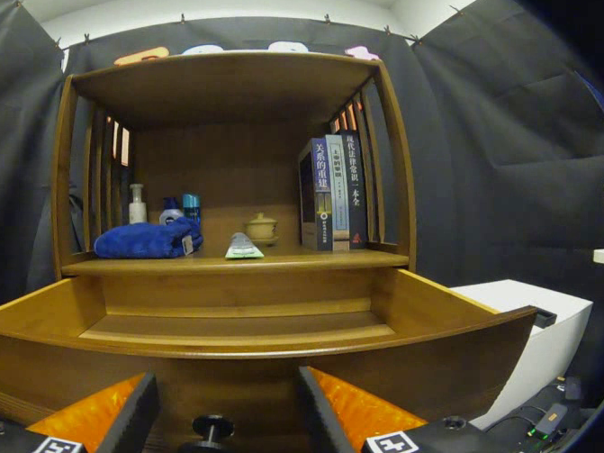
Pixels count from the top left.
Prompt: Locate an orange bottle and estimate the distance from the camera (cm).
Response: I'd need a view that shows the orange bottle, and this one doesn't.

